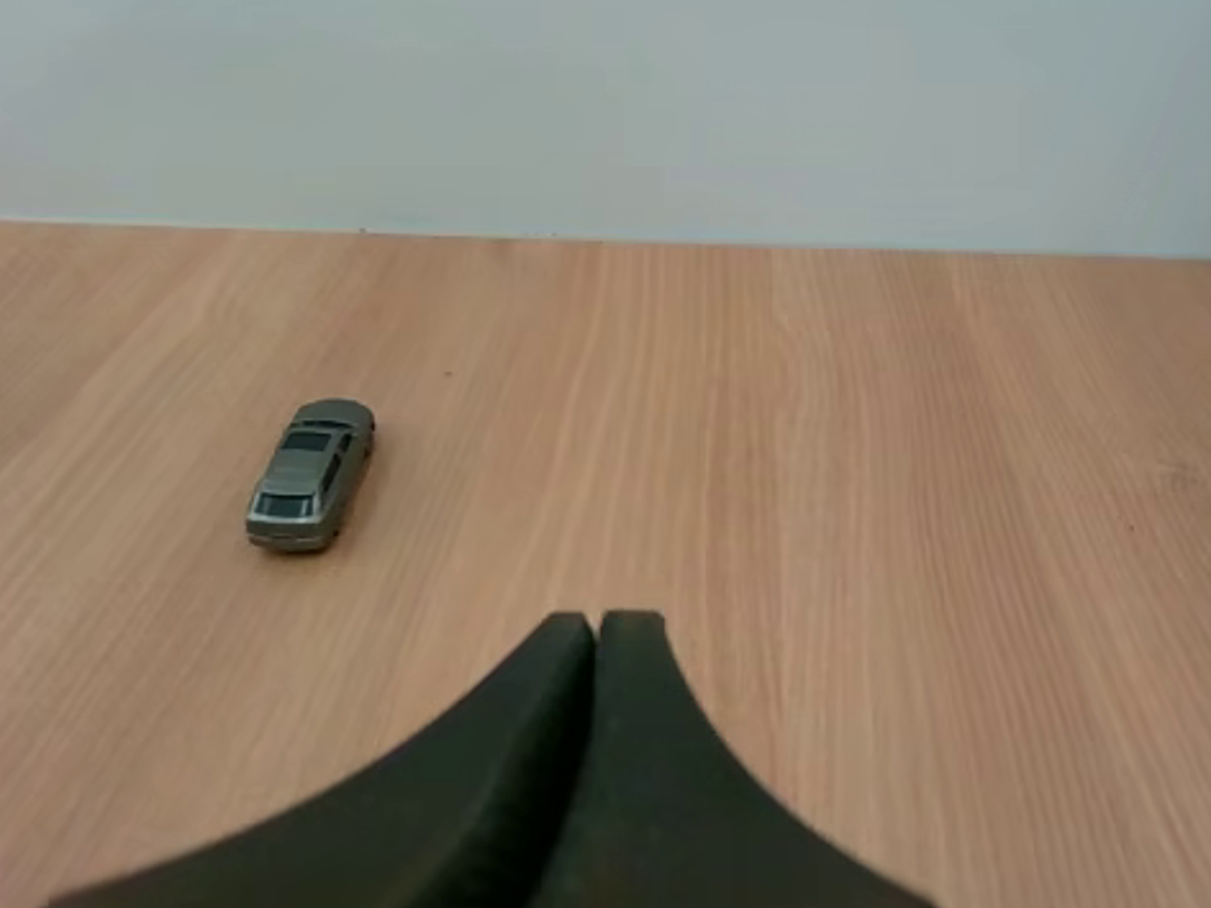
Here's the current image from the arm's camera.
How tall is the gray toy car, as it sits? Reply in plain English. Its top is 21mm up.
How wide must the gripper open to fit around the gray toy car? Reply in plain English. Probably around 28mm.
